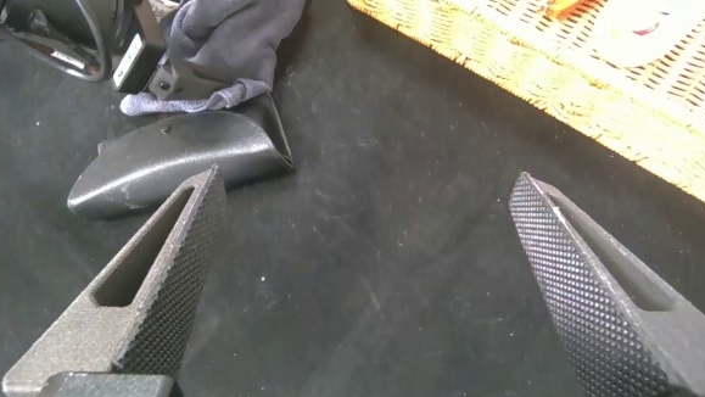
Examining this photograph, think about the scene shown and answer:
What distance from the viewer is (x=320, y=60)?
33.3 cm

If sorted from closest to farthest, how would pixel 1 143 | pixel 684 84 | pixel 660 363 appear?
pixel 660 363 → pixel 684 84 → pixel 1 143

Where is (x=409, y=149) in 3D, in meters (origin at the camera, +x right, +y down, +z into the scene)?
(0.043, -0.037, 0.304)

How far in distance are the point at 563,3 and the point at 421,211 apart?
7.03 inches

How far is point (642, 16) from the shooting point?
9.61 inches

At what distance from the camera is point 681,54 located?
0.936ft

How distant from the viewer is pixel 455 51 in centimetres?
30.5

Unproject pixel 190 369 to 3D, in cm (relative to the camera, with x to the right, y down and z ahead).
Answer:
(-12.2, 12.9, 29.1)

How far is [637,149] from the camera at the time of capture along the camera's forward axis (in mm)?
265

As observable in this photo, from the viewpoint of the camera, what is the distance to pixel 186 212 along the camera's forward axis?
10.7 centimetres

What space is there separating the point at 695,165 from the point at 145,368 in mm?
303

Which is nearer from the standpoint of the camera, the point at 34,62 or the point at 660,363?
the point at 660,363

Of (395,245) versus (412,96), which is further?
(412,96)

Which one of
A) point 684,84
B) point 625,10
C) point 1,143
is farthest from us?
point 1,143

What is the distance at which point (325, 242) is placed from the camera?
0.298m

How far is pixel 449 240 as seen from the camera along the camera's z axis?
0.284 m

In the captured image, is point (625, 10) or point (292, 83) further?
point (292, 83)

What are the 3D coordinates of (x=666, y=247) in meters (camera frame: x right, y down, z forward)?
(0.205, 0.032, 0.263)

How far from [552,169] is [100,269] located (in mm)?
362

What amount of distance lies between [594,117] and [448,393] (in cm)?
20.6

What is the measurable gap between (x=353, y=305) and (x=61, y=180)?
28.6 centimetres

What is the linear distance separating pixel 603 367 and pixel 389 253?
0.210 m

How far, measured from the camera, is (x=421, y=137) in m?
0.305
